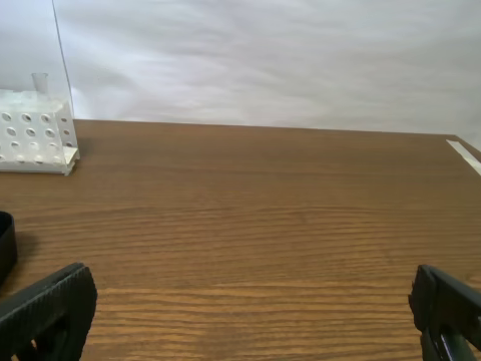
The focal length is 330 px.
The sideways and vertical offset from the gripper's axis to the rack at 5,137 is 12.3 inches left and 2.7 inches down.
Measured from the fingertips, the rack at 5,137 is 17.4 inches away.
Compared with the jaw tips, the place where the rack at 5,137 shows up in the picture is higher.
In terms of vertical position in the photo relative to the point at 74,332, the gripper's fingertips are further up.
